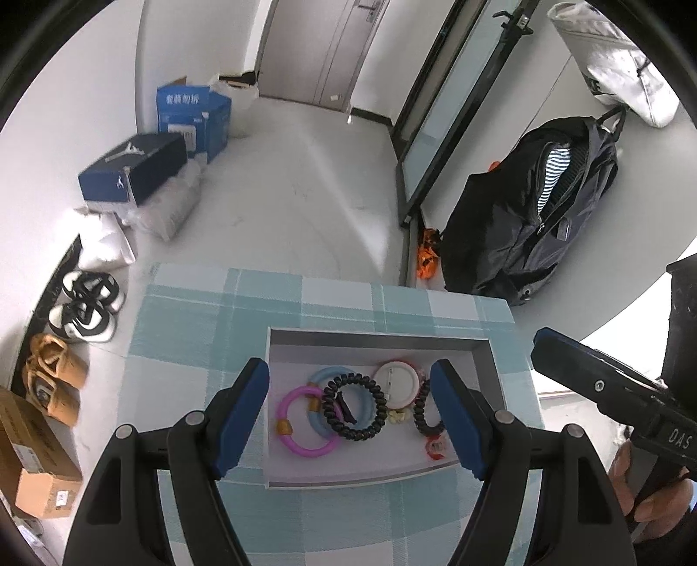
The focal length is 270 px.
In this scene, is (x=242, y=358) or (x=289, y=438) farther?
(x=242, y=358)

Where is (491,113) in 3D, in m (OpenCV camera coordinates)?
(0.450, -0.576, 0.607)

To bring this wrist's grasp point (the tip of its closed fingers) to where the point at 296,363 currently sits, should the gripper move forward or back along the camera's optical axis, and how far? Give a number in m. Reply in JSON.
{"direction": "forward", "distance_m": 0.073}

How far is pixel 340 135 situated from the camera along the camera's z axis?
1516mm

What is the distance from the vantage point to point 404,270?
3.015 feet

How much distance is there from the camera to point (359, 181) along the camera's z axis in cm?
122.2

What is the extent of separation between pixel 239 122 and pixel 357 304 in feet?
4.360

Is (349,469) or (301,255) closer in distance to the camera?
(349,469)

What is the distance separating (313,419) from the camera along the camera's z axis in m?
0.185

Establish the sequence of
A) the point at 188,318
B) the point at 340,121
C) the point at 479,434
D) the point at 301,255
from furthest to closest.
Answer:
1. the point at 340,121
2. the point at 301,255
3. the point at 188,318
4. the point at 479,434

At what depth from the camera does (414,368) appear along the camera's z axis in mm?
218

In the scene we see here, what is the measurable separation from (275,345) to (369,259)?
0.782 metres

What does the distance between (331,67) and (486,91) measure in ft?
5.298

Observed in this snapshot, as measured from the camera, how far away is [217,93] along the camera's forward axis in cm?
84.3

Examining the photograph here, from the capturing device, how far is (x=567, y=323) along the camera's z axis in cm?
37.2

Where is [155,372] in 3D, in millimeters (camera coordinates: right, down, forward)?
(-152, 59, 166)

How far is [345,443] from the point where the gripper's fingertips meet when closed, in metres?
0.094

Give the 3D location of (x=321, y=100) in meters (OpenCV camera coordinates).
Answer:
(-0.222, -1.613, 1.768)

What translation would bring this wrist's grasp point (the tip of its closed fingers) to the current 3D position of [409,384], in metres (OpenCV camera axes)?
(0.050, 0.036, 0.076)

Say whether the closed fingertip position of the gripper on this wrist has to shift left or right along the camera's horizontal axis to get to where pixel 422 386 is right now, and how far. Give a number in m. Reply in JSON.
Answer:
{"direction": "right", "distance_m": 0.062}

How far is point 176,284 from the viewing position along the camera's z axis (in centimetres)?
21.1

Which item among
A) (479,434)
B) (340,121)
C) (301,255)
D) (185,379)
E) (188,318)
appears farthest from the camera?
(340,121)

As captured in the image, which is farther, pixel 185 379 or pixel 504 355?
pixel 504 355

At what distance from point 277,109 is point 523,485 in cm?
212.0

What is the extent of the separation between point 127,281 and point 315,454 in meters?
0.763

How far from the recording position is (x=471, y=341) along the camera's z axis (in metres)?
0.203

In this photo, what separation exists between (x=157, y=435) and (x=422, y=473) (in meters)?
0.142
